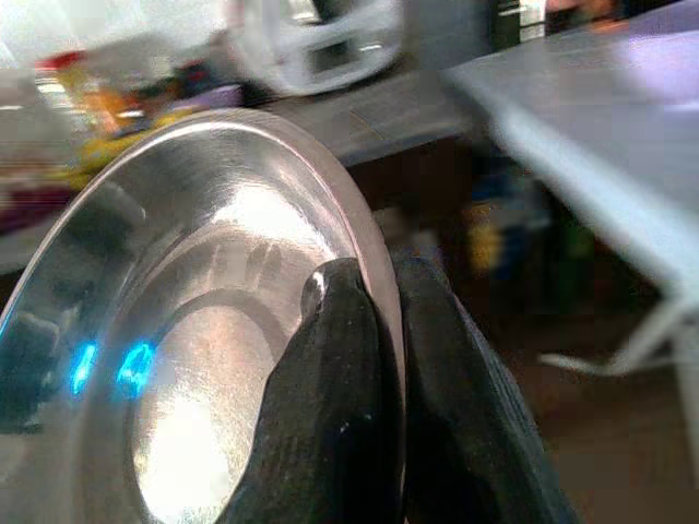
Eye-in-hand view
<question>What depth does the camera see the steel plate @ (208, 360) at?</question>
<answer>The camera is separated from the steel plate @ (208, 360) by 14.6 cm.</answer>
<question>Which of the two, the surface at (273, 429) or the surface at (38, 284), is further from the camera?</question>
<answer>Given the surface at (273, 429) and the surface at (38, 284), the farther one from the lens is the surface at (38, 284).</answer>
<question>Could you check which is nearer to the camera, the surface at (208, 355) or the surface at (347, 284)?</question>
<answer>For the surface at (208, 355) versus the surface at (347, 284), closer to the camera is the surface at (347, 284).</answer>
